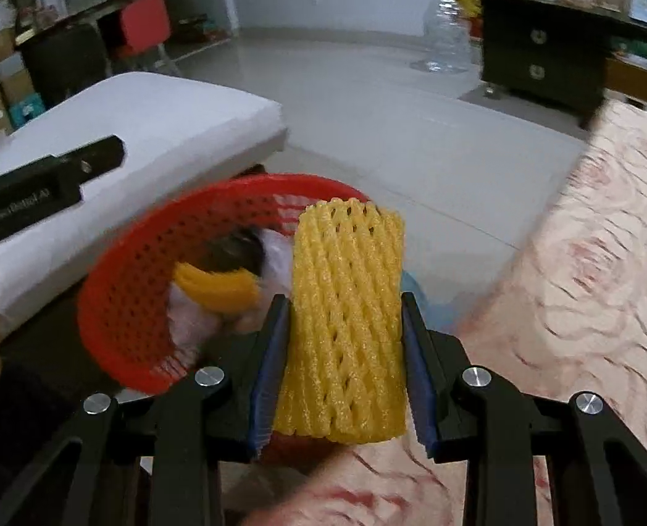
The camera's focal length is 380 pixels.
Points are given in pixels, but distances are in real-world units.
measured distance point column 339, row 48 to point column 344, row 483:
248.4 centimeters.
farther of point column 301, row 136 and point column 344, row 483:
Point column 301, row 136.
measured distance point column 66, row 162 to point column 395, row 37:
232.0 centimeters.
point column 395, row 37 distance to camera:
197.7 centimeters.
